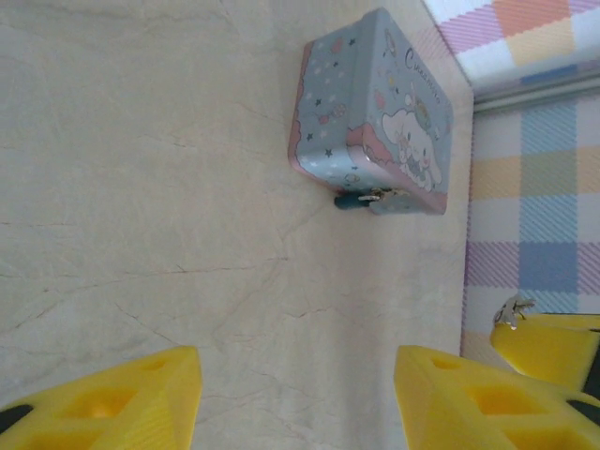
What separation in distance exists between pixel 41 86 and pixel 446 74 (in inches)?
24.17

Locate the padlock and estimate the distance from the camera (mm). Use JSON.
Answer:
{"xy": [368, 200], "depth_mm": 349}

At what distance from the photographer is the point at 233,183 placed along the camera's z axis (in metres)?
0.266

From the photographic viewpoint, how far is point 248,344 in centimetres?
27.4

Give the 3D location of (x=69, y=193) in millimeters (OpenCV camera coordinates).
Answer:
(-114, -17, 185)

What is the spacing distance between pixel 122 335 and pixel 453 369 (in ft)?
0.605

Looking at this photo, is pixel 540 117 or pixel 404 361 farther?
pixel 540 117

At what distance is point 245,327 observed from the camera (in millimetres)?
272

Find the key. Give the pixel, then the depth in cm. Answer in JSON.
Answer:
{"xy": [510, 309], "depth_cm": 17.5}

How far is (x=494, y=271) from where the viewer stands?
2.300 feet

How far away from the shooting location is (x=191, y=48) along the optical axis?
241mm

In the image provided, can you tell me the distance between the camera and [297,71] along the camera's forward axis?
1.058ft

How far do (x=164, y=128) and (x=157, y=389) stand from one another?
0.189m

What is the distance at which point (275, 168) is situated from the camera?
299 millimetres

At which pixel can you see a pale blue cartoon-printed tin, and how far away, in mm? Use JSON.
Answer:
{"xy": [375, 112], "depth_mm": 273}

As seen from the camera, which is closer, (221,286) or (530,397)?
(530,397)

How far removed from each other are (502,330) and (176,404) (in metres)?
0.157

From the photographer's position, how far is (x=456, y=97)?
0.652m

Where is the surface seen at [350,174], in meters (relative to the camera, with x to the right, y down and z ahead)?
(0.046, -0.043, 0.307)
